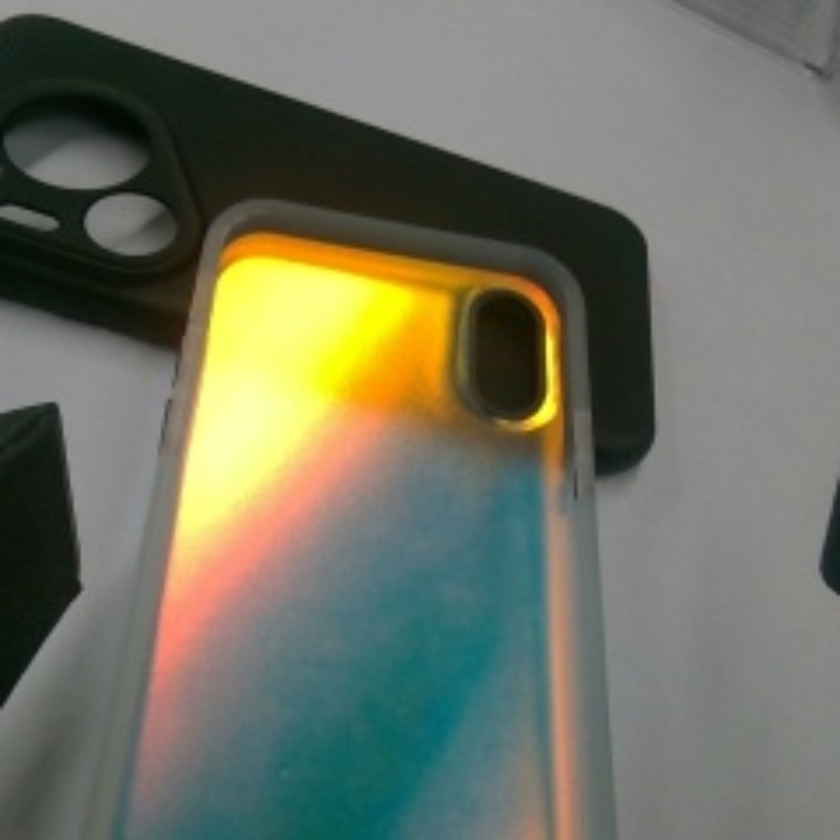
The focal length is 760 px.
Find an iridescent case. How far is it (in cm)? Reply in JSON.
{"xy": [358, 694], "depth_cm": 12.0}
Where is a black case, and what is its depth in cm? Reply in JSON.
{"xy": [246, 145], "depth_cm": 17.2}
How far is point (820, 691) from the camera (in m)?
0.145
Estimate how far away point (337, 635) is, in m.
0.124
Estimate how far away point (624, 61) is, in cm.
25.3
